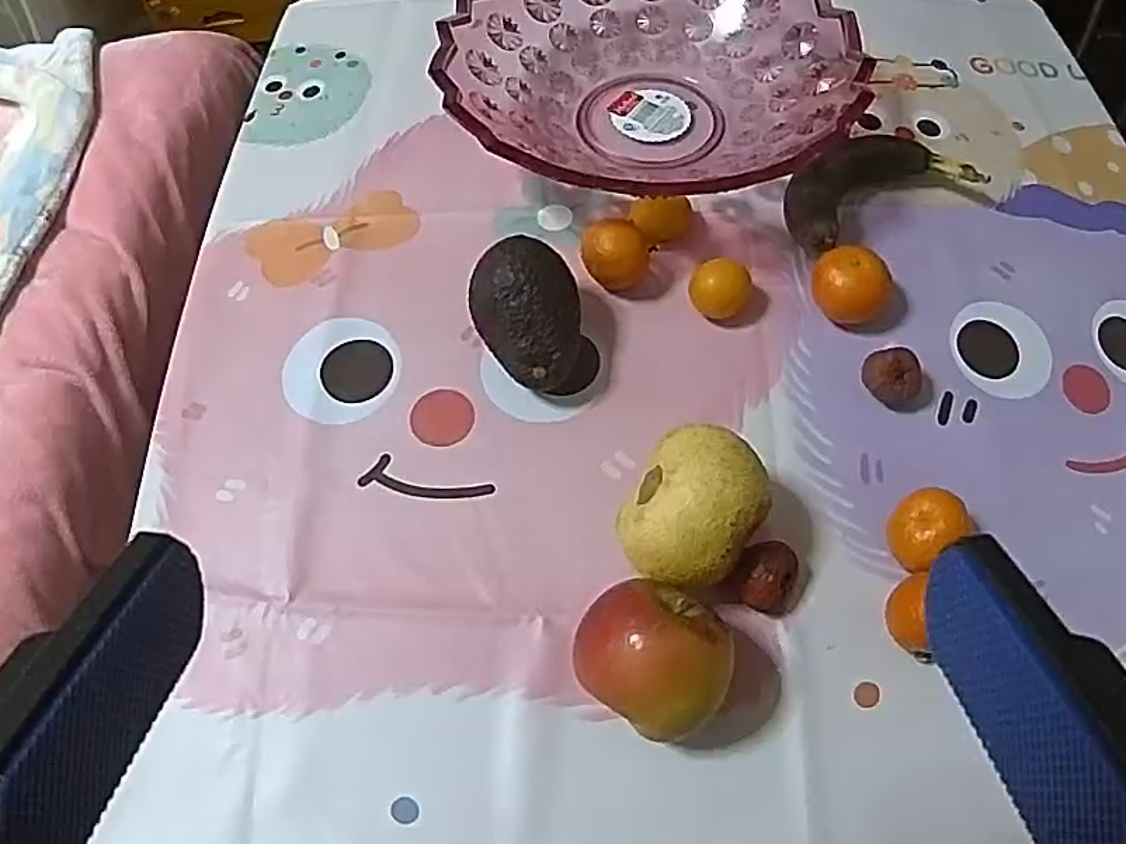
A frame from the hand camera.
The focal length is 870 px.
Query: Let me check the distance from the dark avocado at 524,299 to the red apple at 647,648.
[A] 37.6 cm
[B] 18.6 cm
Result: B
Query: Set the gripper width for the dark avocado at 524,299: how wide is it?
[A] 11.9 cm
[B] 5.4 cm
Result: B
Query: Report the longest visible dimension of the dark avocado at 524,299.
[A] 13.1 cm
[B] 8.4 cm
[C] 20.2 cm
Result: B
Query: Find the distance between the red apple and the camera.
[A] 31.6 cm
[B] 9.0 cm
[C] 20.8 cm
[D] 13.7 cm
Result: A
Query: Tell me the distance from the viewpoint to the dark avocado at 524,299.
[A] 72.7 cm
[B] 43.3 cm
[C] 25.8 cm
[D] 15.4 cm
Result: B
